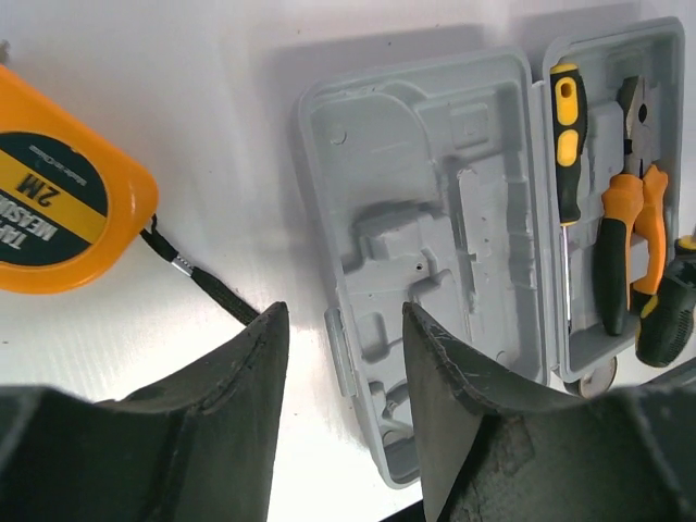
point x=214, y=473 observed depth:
68 millimeters
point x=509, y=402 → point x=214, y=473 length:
49 millimeters
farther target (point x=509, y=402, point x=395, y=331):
point x=395, y=331
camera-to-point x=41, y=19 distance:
135 millimeters
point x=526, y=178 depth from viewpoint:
217 millimeters
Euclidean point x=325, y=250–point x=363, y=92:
69 millimeters
